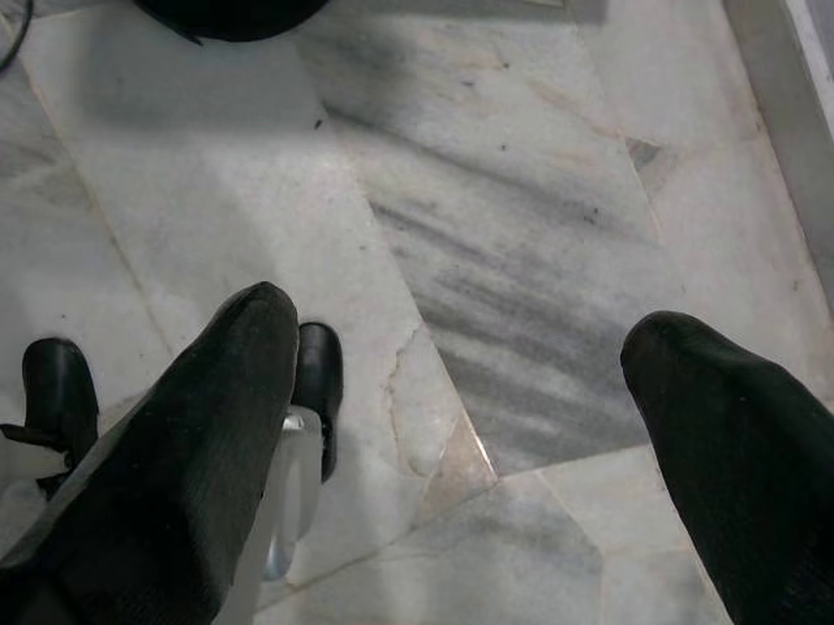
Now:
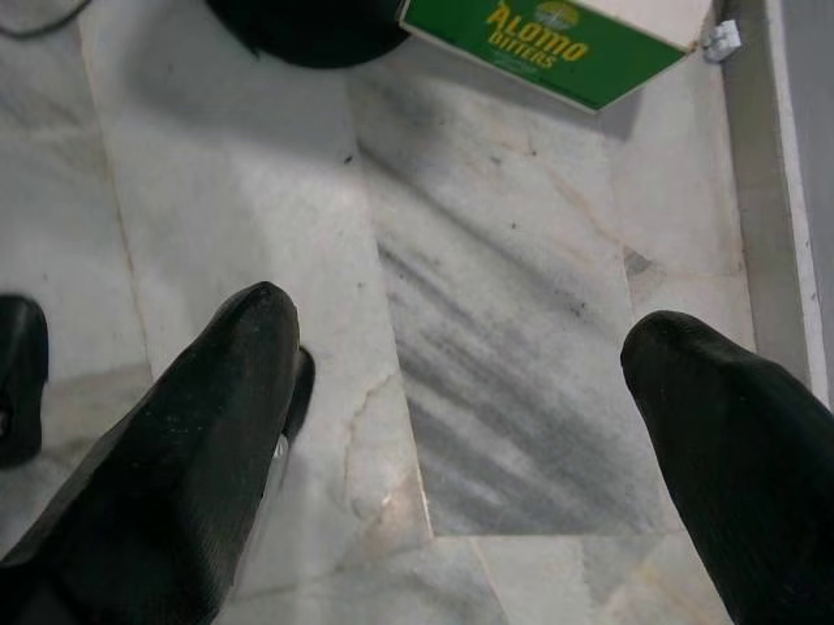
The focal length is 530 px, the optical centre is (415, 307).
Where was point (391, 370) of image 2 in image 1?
[415, 324]
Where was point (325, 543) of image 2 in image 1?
[392, 506]
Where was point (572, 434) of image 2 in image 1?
[615, 345]
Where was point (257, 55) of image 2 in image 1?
[199, 43]
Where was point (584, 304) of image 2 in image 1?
[596, 209]
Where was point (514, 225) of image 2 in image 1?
[503, 147]
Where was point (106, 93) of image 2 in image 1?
[66, 122]
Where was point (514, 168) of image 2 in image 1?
[489, 87]
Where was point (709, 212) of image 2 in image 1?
[711, 77]
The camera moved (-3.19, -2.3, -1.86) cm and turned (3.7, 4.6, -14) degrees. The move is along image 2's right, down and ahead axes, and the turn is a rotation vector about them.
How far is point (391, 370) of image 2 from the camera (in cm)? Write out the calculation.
In image 1: (415, 324)
Lens distortion: small
With the camera's turn undone = (415, 324) rotated by (-3.7, -4.6, 14) degrees = (364, 352)
Shift in x = 364 - 391 = -27 px
Pixels from centre = 364 - 415 = -51 px
Depth = (focal length × move right - pixels from centre × move ahead) / shift = (530 × (-3.19) - (-51) × (-1.86)) / (-27) = (-1690.7 - 94.86) / (-27) = -1785.56 / (-27) = 66.1 cm
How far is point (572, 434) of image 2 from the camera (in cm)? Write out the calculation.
In image 1: (615, 345)
Lens distortion: small
With the camera's turn undone = (615, 345) rotated by (-3.7, -4.6, 14) degrees = (551, 419)
Shift in x = 551 - 572 = -21 px
Pixels from centre = 551 - 415 = 136 px
Depth = (focal length × move right - pixels from centre × move ahead) / shift = (530 × (-3.19) - 136 × (-1.86)) / (-21) = (-1690.7 - (-252.96)) / (-21) = -1437.74 / (-21) = 68.5 cm
